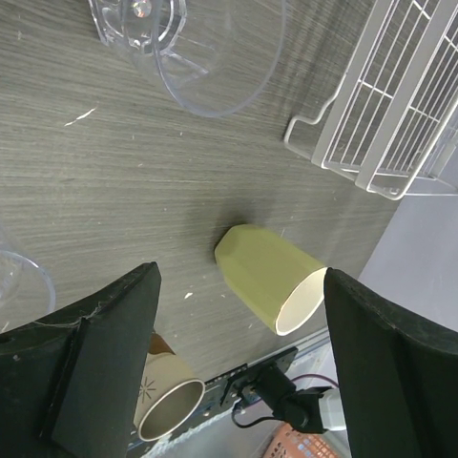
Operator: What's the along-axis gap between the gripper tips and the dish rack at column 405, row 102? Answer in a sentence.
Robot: Along the tool axis, the dish rack at column 405, row 102 sits beyond the tool tip by 7.7 inches.
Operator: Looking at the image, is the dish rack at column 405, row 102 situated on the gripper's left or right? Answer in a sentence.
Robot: Relative to my fingers, the dish rack at column 405, row 102 is on my right.
